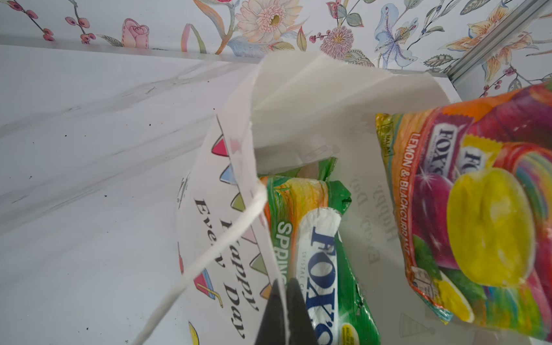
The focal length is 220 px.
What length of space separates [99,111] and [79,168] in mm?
98

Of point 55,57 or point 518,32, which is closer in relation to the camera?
point 55,57

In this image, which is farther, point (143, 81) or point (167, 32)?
point (167, 32)

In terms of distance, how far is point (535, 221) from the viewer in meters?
0.085

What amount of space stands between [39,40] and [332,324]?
0.631 meters

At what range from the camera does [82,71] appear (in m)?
0.394

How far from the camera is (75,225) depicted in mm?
305

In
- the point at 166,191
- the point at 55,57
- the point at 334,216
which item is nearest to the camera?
the point at 334,216

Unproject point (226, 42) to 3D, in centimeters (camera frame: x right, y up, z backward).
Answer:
(-11.1, 27.4, -49.0)

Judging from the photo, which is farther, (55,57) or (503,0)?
(503,0)

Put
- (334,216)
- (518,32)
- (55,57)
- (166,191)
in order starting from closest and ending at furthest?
1. (334,216)
2. (166,191)
3. (55,57)
4. (518,32)

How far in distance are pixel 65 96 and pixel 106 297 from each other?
1.003 ft

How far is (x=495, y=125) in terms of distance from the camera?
0.099m

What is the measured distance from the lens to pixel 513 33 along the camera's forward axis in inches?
22.02

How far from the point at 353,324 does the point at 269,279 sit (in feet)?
0.272

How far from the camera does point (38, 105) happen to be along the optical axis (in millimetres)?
356

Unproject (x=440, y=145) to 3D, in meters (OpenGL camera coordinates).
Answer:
(0.091, 0.014, -0.115)

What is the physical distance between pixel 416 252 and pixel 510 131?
7.6 cm

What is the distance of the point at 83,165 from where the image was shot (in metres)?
0.336

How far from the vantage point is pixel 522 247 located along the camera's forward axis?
8.9 cm

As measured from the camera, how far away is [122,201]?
0.328m

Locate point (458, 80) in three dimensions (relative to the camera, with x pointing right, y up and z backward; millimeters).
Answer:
(625, 294, -704)

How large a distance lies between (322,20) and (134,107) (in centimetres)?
43.1
